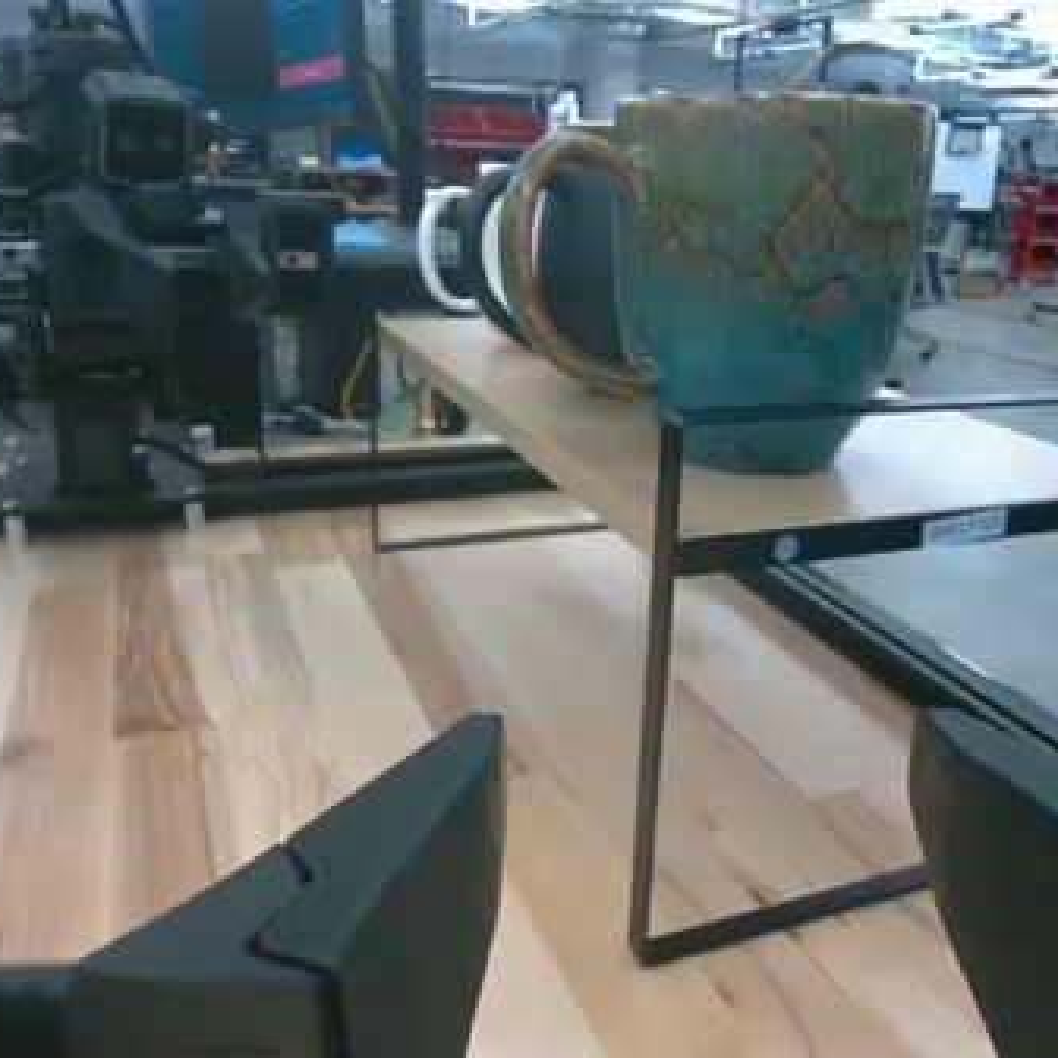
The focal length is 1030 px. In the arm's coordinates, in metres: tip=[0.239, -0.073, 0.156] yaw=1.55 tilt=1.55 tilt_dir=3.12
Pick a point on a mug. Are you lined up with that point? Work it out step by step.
Mug: pixel (773, 184)
Going straight down, the gripper lands: below the picture
Error right in the picture ~ 0.030 m
Error up in the picture ~ 0.214 m
Picture right, in the arm's axes = (cos(yaw), sin(yaw)) = (cos(1.55), sin(1.55)) = (0.021, 1.000)
Picture up, in the arm's axes = (-sin(yaw), cos(yaw)) = (-1.000, 0.021)
Move = error right * picture right + error up * picture up = 0.030 * (0.021, 1.000) + 0.214 * (-1.000, 0.021) = (-0.213, 0.034) m
Target = tip + move = (0.239, -0.073) + (-0.213, 0.034) = (0.026, -0.039) m
Distance to move = sqrt((-0.213)**2 + 0.034**2) = 0.216 m
Lined up (within 0.02 m)? 0.216 >= 0.02, so no
